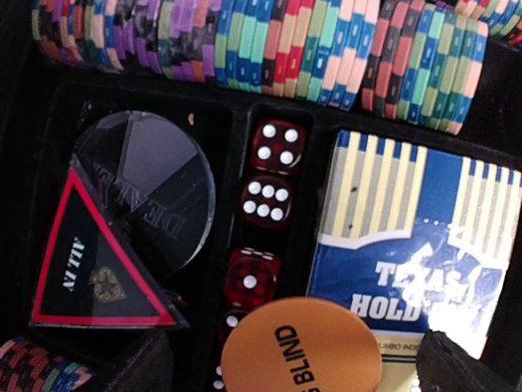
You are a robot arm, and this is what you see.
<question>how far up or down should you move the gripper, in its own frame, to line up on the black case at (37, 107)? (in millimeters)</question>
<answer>Up 70 mm</answer>
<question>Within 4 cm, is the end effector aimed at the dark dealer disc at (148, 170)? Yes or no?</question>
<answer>No</answer>
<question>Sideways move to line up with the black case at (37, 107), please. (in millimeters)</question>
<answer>Left 90 mm</answer>
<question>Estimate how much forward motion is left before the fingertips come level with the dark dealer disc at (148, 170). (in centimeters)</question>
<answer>3.6 cm</answer>
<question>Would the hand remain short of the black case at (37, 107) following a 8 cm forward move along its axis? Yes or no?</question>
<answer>No</answer>
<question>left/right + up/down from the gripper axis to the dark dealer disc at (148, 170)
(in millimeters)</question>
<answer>Left 50 mm and up 44 mm</answer>
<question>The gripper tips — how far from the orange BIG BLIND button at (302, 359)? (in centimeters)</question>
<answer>0.5 cm</answer>
